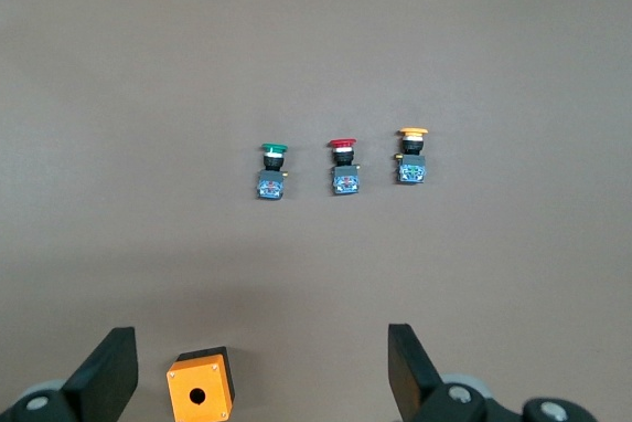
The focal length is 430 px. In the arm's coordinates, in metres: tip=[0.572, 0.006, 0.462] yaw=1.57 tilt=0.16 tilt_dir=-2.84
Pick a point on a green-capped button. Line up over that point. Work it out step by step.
Green-capped button: at (272, 171)
Where the gripper would land: (295, 228)
Offset right in the picture ≈ -0.029 m
Offset up in the picture ≈ 0.083 m
Picture right, in the arm's axes = (cos(yaw), sin(yaw)) = (cos(1.57), sin(1.57)) = (0.001, 1.000)
Picture up, in the arm's axes = (-sin(yaw), cos(yaw)) = (-1.000, 0.001)
Move = offset right × picture right + offset up × picture up = -0.029 × (0.001, 1.000) + 0.083 × (-1.000, 0.001) = (-0.083, -0.029) m
New position = tip + move = (0.572, 0.006) + (-0.083, -0.029) = (0.489, -0.023) m
Length of the move = √((-0.083)² + (-0.029)²) = 0.088 m
Lined up before moving (within 0.02 m)? 0.088 ≥ 0.02, so no
